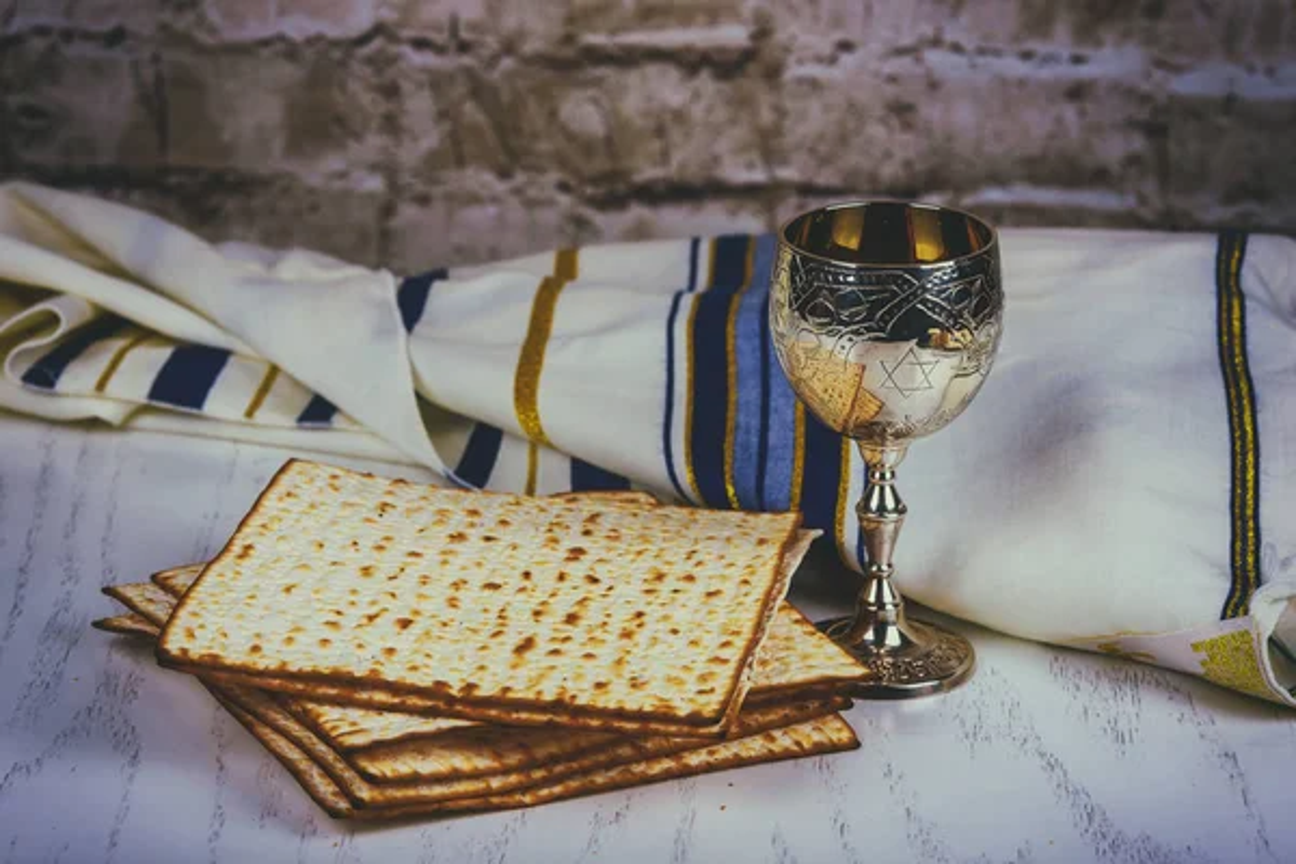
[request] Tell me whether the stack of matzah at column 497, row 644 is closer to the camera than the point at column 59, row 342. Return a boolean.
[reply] true
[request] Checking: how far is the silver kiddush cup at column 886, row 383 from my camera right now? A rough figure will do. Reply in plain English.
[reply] I'd estimate 28 inches.
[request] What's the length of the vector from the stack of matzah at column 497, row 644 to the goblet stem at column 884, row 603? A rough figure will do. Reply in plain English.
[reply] It comes to 5 inches.
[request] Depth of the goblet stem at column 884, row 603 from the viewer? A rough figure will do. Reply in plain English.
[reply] The depth is 30 inches.
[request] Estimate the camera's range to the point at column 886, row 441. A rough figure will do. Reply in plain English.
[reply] Roughly 29 inches.
